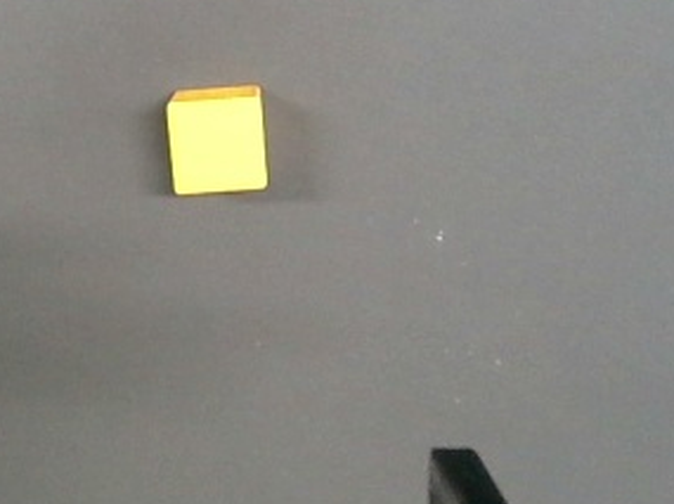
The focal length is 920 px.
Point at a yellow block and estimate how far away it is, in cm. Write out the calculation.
Pixel: (214, 119)
Opposite edges: (213, 87), (221, 191)
Apparent size = √((221 - 213)² + (191 - 87)²) = 104 px
True size ≈ 5.6 cm
Depth = focal length · true size / apparent size = 920 · 5.6 / 104 = 49.5 cm
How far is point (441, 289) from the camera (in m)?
0.55
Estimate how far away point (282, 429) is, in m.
0.57
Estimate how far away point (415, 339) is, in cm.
55.8
